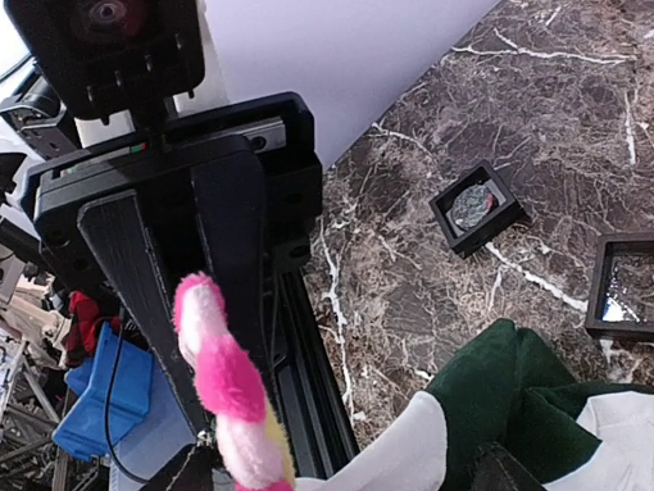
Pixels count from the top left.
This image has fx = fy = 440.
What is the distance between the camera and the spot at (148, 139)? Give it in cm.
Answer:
12.9 cm.
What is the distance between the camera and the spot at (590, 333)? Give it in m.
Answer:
0.242 m.
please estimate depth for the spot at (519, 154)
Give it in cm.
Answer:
37.8 cm.
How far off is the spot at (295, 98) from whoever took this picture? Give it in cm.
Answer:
14.3 cm.
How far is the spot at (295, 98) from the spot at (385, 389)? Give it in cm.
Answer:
27.8 cm.
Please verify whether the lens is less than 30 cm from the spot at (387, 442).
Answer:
Yes.
